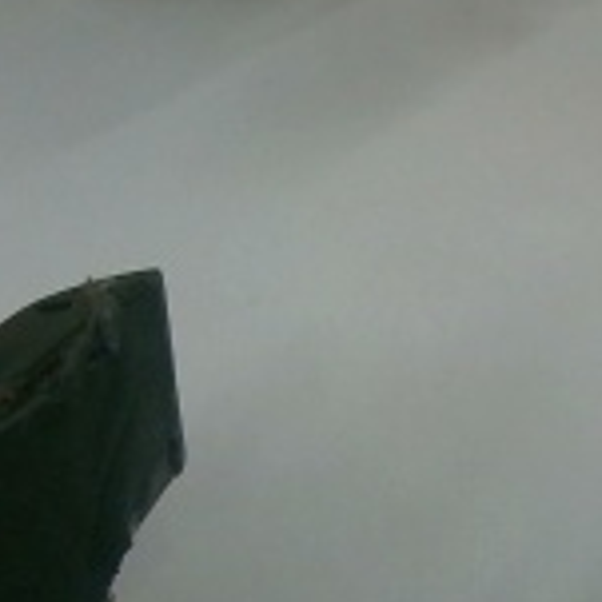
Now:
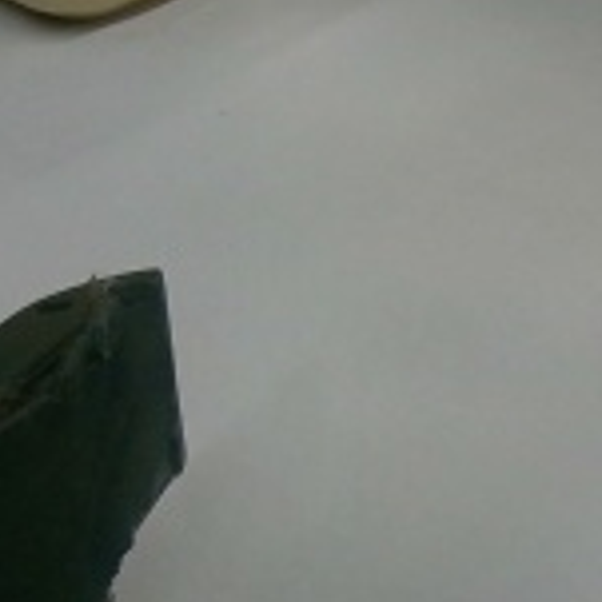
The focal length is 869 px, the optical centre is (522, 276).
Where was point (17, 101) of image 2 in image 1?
[55, 57]
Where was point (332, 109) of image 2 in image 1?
[375, 87]
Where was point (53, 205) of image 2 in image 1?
[87, 174]
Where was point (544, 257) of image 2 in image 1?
[582, 264]
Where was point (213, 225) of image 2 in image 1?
[248, 207]
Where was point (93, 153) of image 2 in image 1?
[130, 120]
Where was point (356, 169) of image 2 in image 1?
[396, 155]
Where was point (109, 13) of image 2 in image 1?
out of view
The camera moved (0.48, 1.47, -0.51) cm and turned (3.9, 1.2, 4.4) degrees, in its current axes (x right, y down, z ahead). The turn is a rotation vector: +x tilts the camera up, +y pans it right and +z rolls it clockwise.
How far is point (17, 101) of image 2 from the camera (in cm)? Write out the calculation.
In image 1: (55, 57)
Lens distortion: small
Without the rotation = (55, 57) rotated by (-3.9, -1.2, -4.4) degrees = (25, 154)
Shift in y = 154 - 101 = 53 px
Pixels from centre = 154 - 276 = -122 px
Depth = (focal length * move down - pixels from centre * move ahead) / shift = (869 * 1.47 - (-122) * (-0.51)) / 53 = (1277.43 - 62.22) / 53 = 1215.21 / 53 = 22.9 cm
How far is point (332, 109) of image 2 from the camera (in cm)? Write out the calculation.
In image 1: (375, 87)
Lens distortion: small
Without the rotation = (375, 87) rotated by (-3.9, -1.2, -4.4) degrees = (346, 160)
Shift in y = 160 - 109 = 51 px
Pixels from centre = 160 - 276 = -116 px
Depth = (focal length * move down - pixels from centre * move ahead) / shift = (869 * 1.47 - (-116) * (-0.51)) / 51 = (1277.43 - 59.16) / 51 = 1218.27 / 51 = 23.9 cm
